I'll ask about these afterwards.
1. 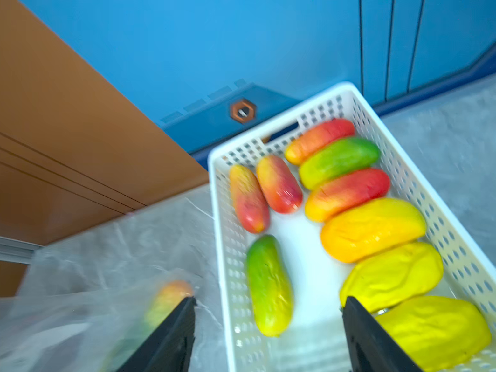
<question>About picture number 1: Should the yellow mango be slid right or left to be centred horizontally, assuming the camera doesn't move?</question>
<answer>Left.</answer>
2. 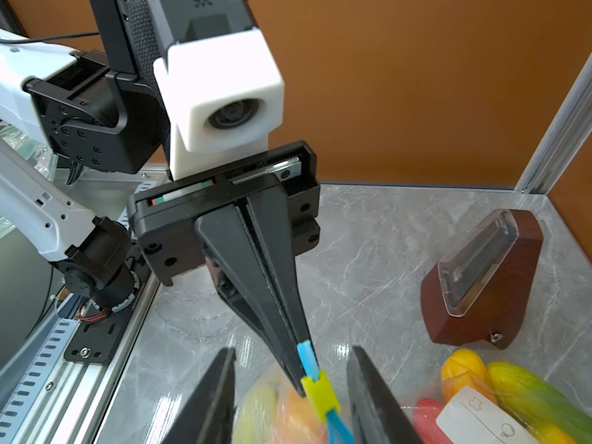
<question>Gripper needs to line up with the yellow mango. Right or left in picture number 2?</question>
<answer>Right.</answer>
